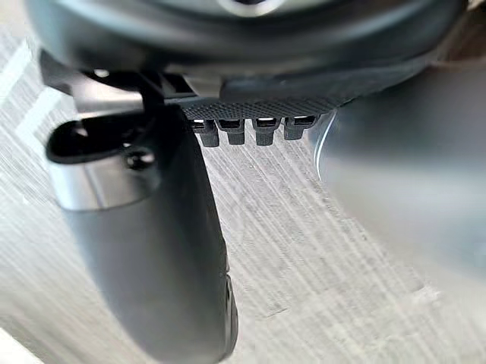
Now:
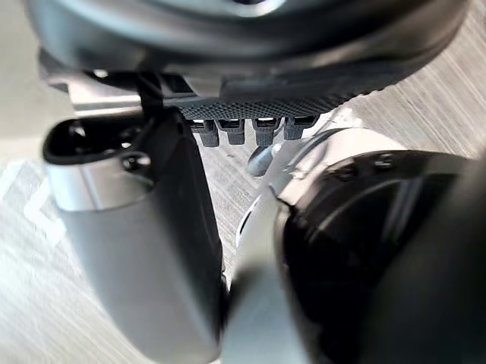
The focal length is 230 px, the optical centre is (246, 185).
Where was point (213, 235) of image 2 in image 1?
on the gripper
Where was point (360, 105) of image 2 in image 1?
hidden
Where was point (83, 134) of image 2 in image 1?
on the gripper
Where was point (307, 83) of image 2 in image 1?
on the gripper
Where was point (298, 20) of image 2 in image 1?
on the gripper
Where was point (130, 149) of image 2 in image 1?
on the gripper
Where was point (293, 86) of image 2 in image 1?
on the gripper
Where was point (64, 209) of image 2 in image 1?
on the gripper
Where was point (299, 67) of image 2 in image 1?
on the gripper
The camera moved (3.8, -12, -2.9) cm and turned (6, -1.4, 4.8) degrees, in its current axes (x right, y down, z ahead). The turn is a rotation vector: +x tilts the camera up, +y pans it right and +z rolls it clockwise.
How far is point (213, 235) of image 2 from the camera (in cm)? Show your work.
Same point in image 1: it moves with the camera, so can't triangulate
Depth by eye ≈ 6.8 cm
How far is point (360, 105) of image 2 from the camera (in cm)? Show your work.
Same point in image 1: hidden, so can't triangulate
Depth by eye ≈ 59.6 cm
